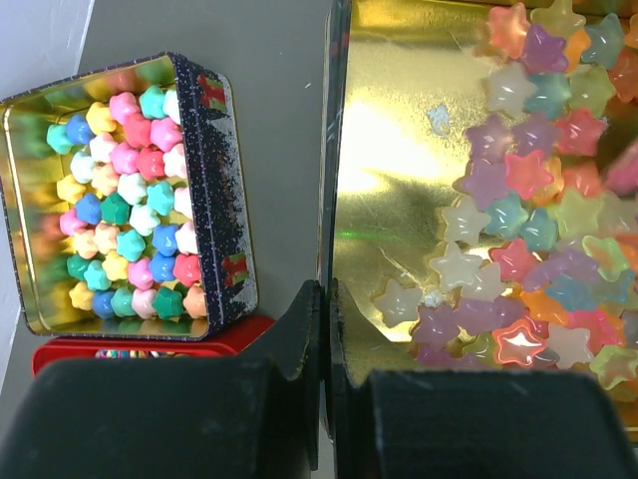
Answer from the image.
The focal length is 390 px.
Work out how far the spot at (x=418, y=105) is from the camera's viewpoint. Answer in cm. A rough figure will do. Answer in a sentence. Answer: The spot at (x=418, y=105) appears at a camera distance of 16 centimetres.
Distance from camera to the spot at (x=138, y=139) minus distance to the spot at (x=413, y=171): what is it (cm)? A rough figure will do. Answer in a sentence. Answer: The spot at (x=138, y=139) is more remote from the camera than the spot at (x=413, y=171) by 11 centimetres.
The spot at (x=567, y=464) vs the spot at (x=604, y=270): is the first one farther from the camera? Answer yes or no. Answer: No
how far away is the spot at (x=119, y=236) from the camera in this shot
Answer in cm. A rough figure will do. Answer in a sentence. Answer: The camera is separated from the spot at (x=119, y=236) by 29 centimetres.
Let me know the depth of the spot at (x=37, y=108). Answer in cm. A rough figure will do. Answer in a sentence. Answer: The spot at (x=37, y=108) appears at a camera distance of 29 centimetres.
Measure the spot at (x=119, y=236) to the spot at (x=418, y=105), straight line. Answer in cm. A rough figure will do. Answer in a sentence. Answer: From the spot at (x=119, y=236) to the spot at (x=418, y=105) it is 24 centimetres.
